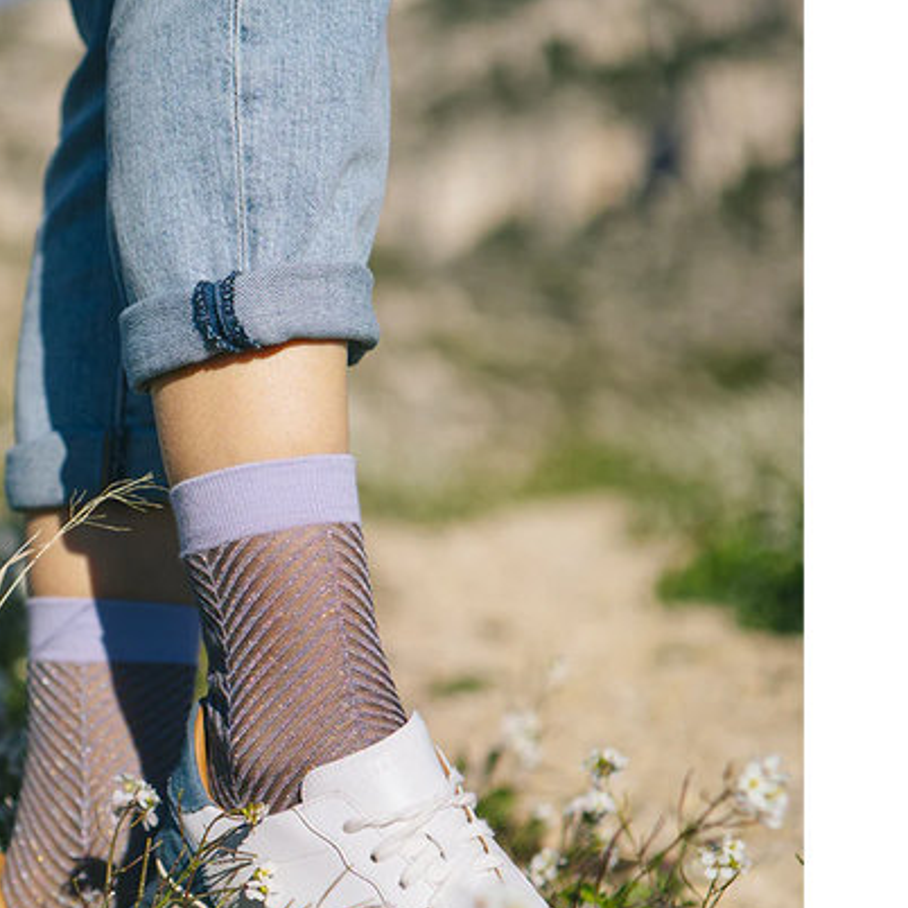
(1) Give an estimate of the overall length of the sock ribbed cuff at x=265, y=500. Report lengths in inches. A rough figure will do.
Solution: Roughly 3in.
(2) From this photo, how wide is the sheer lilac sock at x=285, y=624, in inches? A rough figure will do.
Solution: Around 3in across.
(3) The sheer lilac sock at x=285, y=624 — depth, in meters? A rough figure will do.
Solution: 0.61m from the camera.
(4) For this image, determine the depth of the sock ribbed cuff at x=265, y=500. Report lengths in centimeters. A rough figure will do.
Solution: It's about 60cm away.
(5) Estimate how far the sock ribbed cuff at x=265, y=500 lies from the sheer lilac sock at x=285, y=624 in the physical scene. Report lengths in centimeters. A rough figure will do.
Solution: About 6cm, straight-line.
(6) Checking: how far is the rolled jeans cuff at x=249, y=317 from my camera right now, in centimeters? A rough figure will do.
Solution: It's roughly 58cm from the lens.
